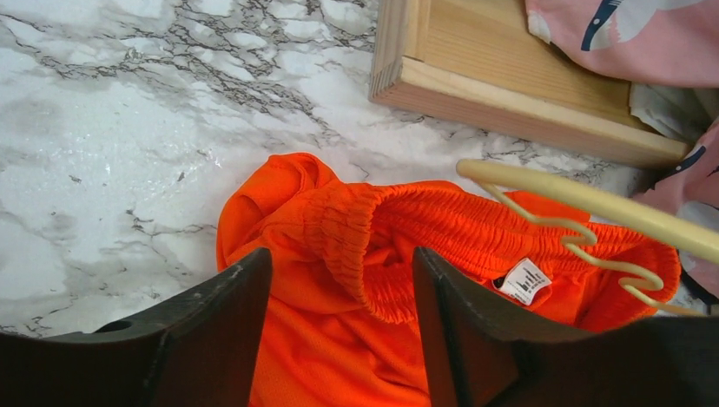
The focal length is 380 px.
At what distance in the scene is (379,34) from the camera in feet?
0.898

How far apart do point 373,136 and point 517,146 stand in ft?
0.465

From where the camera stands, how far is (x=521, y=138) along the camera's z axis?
1.090ft

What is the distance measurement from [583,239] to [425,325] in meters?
0.198

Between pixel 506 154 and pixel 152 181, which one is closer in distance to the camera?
pixel 152 181

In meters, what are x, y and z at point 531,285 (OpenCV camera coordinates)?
(0.124, 0.059, 0.267)

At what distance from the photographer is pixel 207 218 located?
0.788 feet

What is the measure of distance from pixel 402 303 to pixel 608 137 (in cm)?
23.0

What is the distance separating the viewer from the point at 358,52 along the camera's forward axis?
0.916 ft

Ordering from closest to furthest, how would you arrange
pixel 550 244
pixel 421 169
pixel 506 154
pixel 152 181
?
1. pixel 152 181
2. pixel 550 244
3. pixel 421 169
4. pixel 506 154

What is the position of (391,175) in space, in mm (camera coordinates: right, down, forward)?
(24, -21, 289)

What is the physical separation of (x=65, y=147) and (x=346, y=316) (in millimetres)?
189

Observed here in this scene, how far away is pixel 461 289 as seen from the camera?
97mm

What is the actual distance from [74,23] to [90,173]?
86mm

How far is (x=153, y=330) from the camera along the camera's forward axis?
0.069m

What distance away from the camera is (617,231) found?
268mm

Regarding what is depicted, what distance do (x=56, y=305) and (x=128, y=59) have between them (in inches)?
5.82

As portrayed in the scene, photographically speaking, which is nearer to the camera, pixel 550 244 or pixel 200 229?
pixel 200 229

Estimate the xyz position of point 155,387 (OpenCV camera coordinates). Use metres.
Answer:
(-0.033, 0.030, 0.060)

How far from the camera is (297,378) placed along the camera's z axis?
8.31 inches

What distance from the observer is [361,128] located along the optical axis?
280 mm

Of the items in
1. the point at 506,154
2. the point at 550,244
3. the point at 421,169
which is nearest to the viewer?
the point at 550,244

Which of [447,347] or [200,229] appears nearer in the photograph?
[447,347]
